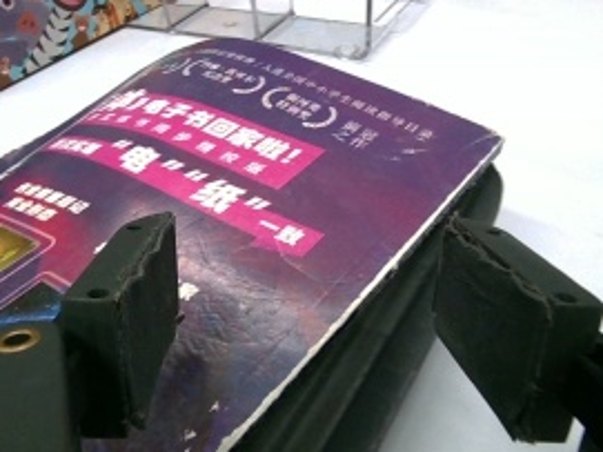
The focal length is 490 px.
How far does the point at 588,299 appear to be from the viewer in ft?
0.23

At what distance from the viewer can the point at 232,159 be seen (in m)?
0.16

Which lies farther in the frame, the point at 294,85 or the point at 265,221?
the point at 294,85

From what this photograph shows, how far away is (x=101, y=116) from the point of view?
18.4 centimetres

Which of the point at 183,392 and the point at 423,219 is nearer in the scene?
the point at 183,392

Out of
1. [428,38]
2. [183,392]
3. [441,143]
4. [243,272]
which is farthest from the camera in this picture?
[428,38]

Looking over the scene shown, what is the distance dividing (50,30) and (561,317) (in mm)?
369

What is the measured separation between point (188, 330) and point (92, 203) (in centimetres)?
6.9

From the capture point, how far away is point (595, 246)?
185 mm

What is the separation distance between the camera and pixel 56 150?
0.17 metres

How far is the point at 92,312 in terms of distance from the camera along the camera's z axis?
0.217ft

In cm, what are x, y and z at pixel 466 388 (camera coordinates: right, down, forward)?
(4.9, 4.9, 14.8)

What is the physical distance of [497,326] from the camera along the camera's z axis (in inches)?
3.20

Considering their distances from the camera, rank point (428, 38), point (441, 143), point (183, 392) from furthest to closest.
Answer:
point (428, 38), point (441, 143), point (183, 392)

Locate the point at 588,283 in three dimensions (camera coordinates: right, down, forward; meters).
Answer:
(0.099, 0.020, 0.173)

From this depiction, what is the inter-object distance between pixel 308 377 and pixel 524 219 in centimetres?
13.3

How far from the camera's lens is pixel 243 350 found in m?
0.10

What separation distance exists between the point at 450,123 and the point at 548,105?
107 mm

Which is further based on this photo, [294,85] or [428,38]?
[428,38]

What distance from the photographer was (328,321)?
0.10 meters

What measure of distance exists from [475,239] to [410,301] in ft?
0.12

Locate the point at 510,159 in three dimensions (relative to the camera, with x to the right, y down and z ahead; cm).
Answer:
(9.4, -3.0, 22.4)
